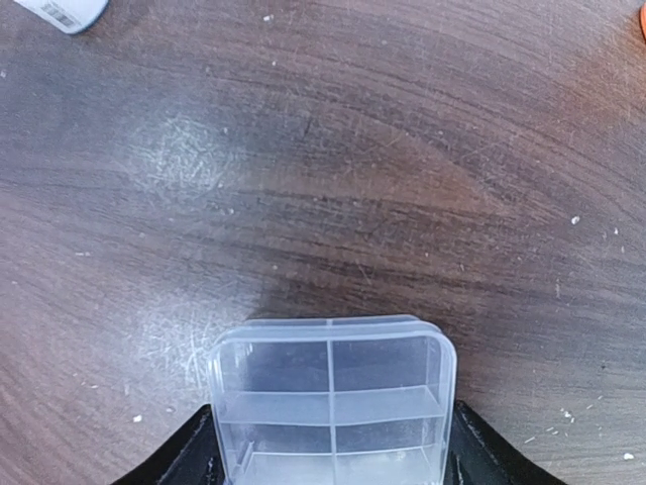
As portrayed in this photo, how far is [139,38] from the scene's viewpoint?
108 millimetres

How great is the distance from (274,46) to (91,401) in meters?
0.160

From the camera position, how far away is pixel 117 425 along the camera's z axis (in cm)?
11.2

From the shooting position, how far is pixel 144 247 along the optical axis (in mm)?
109

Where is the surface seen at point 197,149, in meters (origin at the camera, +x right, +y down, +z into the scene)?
(-0.044, -0.031, 0.107)

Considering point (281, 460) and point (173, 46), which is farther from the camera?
point (173, 46)

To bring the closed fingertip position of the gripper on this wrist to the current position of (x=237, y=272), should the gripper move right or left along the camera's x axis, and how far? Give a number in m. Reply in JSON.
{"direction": "left", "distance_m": 0.030}

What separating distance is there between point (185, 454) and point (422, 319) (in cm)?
7.8

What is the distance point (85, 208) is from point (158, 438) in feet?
0.314

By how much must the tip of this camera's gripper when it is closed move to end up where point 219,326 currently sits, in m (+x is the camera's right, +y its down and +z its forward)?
(-0.038, -0.026, 0.015)

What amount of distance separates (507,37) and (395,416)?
0.131 m

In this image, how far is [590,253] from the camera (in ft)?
0.322

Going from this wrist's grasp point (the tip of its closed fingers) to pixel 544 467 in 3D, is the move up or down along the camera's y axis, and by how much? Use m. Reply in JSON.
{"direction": "down", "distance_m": 0.039}

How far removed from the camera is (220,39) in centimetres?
10.6

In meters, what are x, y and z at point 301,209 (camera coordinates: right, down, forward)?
(-0.008, -0.009, 0.105)

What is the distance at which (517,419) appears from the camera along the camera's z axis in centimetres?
10.1

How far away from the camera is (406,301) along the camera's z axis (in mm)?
103

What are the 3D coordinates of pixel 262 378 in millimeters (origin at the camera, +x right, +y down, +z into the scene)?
(-19, 40, 93)

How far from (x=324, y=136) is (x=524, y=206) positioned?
2.72 inches

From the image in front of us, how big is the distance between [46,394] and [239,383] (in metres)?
0.117

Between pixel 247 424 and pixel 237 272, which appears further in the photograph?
pixel 237 272

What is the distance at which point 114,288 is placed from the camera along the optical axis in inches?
4.33

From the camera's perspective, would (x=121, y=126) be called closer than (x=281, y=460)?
No

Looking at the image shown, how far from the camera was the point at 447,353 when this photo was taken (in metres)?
0.081

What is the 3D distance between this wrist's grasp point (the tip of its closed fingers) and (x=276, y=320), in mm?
37
